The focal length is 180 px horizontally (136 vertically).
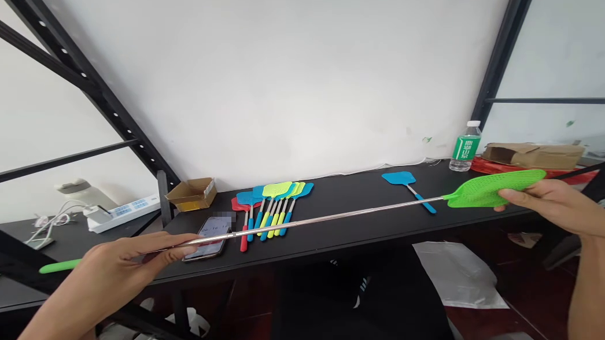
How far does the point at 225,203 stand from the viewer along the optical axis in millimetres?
645

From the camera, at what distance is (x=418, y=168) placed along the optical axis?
0.726 metres

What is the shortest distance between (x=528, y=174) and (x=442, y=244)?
3.810 feet

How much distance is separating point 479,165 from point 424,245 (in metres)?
0.816

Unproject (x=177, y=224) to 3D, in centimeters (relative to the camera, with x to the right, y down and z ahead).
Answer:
(-36.1, 21.2, 59.1)

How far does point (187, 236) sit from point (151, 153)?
1.829 feet

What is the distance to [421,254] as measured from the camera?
101.9cm

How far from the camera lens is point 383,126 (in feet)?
2.142

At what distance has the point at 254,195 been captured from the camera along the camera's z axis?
26.14 inches

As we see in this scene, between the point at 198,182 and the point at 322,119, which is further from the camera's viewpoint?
the point at 198,182

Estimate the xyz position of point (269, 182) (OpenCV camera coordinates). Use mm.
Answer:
(-131, 65, 782)

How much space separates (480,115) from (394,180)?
46.0cm

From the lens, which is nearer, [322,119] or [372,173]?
[322,119]

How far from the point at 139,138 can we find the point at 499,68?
1.152 m

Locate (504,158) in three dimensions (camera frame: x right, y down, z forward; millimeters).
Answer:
(761, -59, 599)

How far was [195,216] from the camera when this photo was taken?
0.612 meters

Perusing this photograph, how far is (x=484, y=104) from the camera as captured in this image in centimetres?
58.2

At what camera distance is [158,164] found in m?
0.684

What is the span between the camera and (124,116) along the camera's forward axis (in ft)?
1.955

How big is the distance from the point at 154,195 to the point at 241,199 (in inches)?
14.40

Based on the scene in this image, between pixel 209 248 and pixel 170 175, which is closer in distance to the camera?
pixel 209 248
